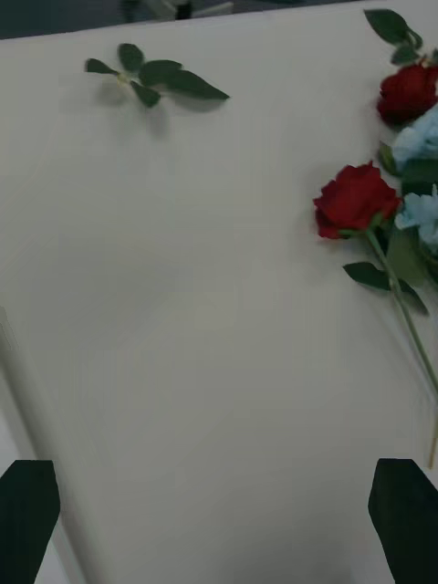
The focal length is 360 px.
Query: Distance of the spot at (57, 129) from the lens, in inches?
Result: 13.2 inches
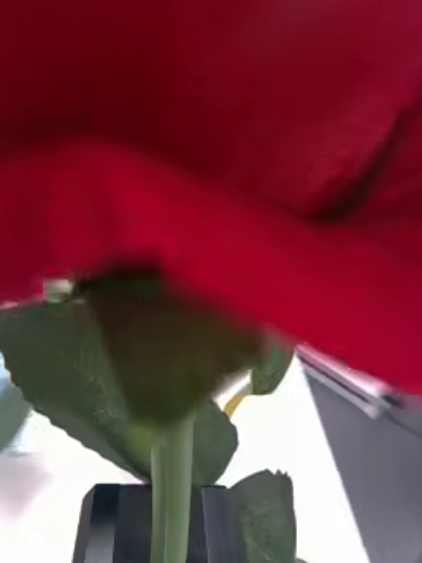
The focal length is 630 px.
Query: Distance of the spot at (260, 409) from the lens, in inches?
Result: 32.4 inches
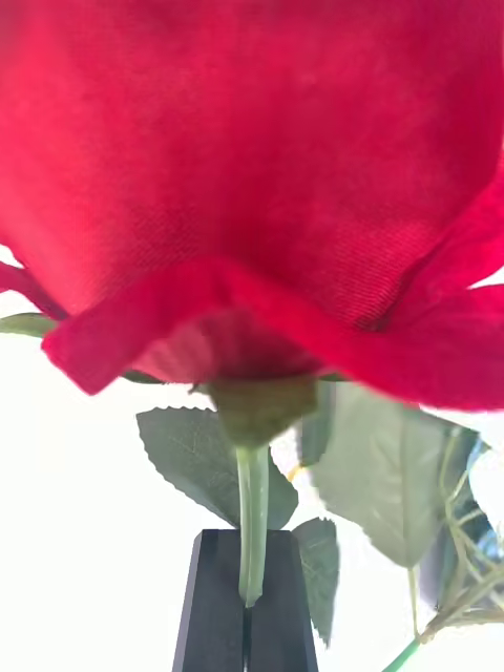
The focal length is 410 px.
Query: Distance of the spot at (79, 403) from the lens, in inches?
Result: 5.5 inches
